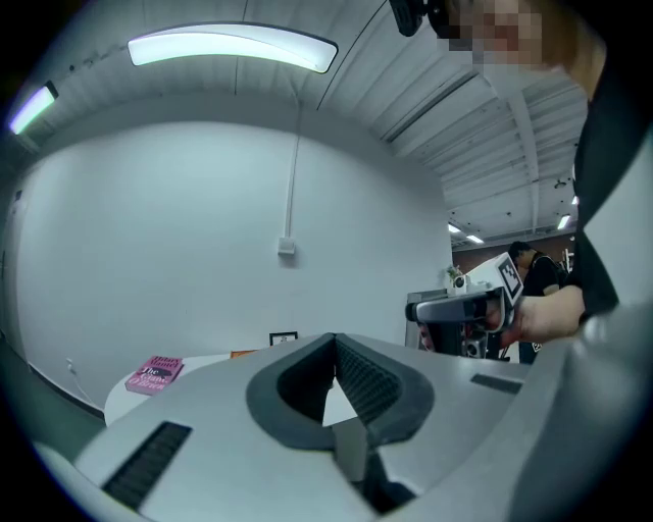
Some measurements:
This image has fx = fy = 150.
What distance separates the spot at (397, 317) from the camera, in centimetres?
114.8 cm.
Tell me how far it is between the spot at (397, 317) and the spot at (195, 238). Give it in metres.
1.466 m.
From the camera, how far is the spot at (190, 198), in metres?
0.648 m.
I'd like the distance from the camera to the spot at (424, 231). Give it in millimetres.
1415 mm.
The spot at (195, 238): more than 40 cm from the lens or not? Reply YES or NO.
YES.
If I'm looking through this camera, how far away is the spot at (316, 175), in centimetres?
97.3 cm.
